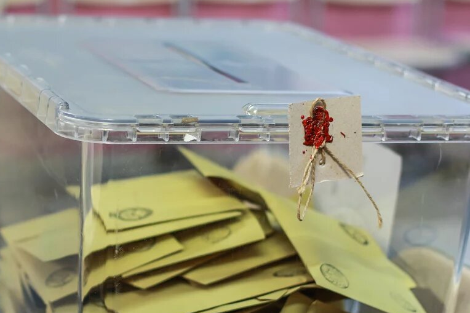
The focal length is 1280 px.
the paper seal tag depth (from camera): 789 mm
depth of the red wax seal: 781 mm
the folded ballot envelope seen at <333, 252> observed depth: 848 mm
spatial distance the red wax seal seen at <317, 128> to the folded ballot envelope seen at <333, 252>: 106 mm
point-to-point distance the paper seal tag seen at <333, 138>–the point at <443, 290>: 156 mm
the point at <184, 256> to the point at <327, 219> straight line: 120 mm
